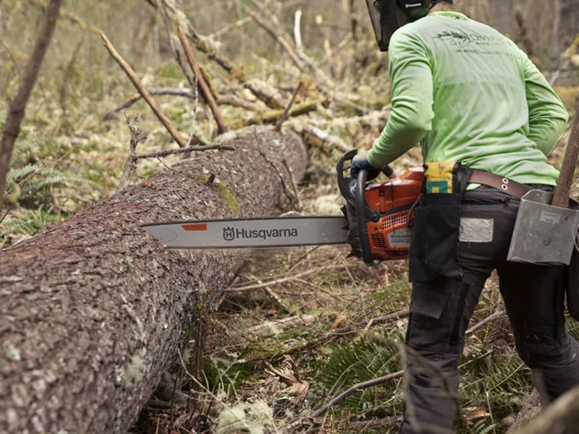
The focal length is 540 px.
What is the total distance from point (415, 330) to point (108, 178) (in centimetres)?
393

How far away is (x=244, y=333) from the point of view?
2879 millimetres

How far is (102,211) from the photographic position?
8.30ft

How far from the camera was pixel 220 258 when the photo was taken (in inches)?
117

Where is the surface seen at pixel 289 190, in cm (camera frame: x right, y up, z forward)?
(0, 23, 472)

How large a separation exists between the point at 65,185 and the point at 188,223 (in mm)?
2510

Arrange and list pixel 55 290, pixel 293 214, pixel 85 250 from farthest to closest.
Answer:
1. pixel 293 214
2. pixel 85 250
3. pixel 55 290

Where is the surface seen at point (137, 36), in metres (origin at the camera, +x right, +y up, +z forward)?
(-3.33, 3.95, 11.78)

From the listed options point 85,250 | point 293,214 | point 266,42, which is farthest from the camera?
point 266,42

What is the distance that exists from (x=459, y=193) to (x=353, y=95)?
16.7ft

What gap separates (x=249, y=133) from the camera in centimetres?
486

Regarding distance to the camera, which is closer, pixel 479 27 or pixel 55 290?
pixel 55 290

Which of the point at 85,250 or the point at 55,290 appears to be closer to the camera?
the point at 55,290

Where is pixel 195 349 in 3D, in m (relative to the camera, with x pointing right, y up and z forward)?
(-0.43, -0.61, 2.47)

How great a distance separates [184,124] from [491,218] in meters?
5.71

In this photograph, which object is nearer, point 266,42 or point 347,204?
point 347,204

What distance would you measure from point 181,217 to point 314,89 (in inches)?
162

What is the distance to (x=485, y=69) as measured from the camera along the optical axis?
1994mm

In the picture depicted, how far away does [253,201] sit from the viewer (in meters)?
3.83

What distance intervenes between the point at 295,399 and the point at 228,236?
78cm

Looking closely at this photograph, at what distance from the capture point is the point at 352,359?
247 cm

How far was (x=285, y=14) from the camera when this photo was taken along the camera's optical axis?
1605cm

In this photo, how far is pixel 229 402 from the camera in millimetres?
2354
